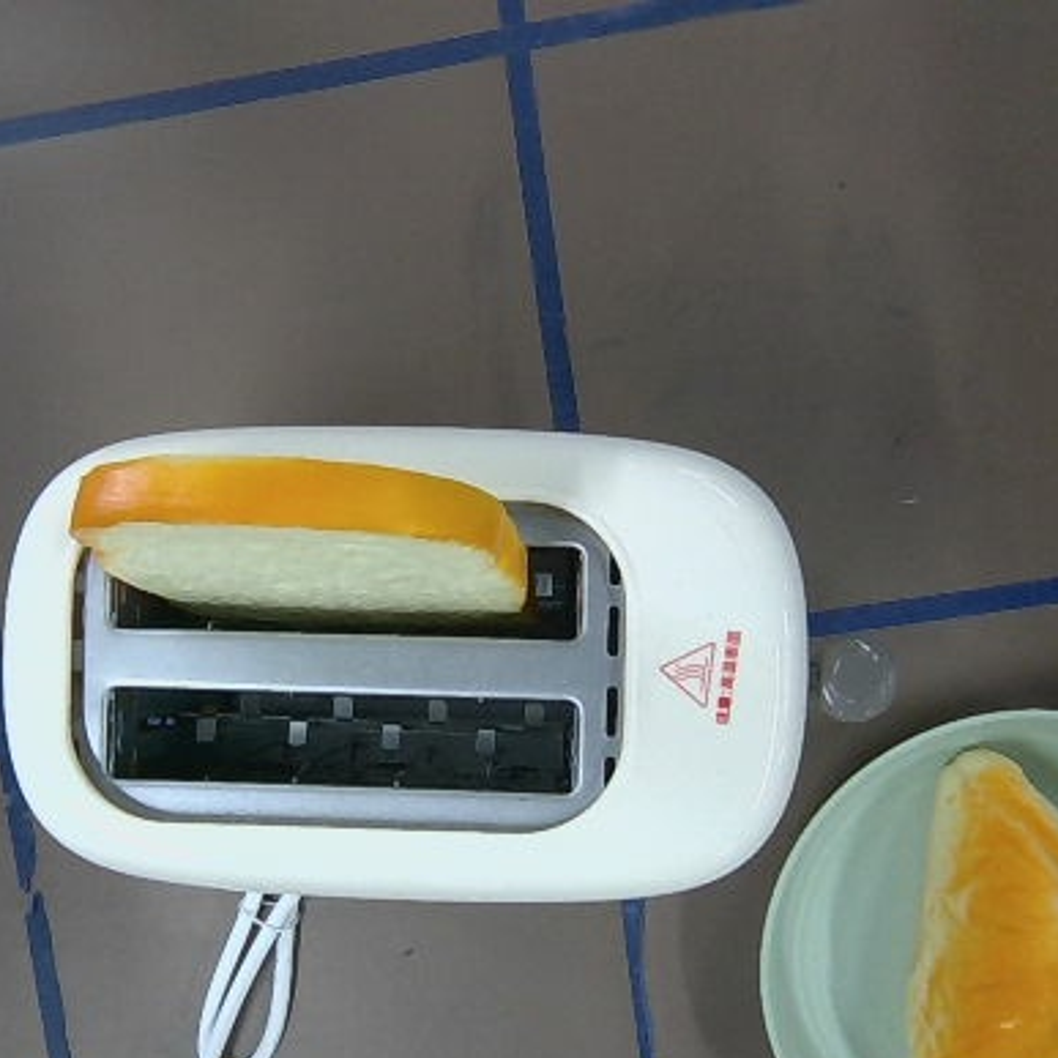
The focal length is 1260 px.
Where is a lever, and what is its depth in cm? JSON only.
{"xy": [854, 676], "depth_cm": 35.2}
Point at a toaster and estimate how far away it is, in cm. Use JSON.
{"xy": [397, 854], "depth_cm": 34.3}
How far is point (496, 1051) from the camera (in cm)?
51.7
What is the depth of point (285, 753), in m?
0.363
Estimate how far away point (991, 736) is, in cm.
48.2
